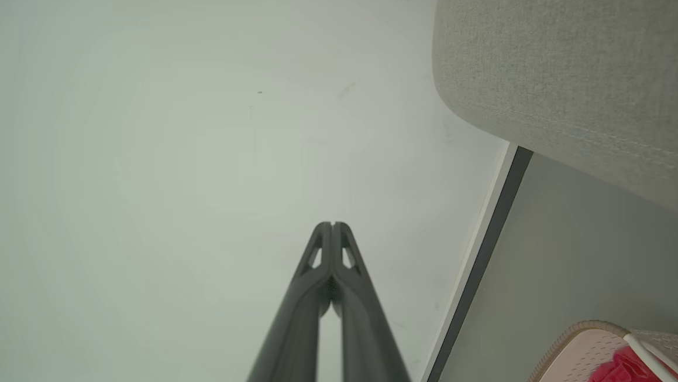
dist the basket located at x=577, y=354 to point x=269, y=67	657 mm
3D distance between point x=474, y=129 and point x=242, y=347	842 mm
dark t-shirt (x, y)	No dark t-shirt in this image
